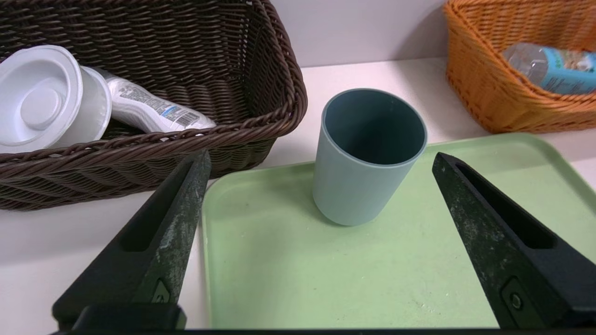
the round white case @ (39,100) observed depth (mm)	261
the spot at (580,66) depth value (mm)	329
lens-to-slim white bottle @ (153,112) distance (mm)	273
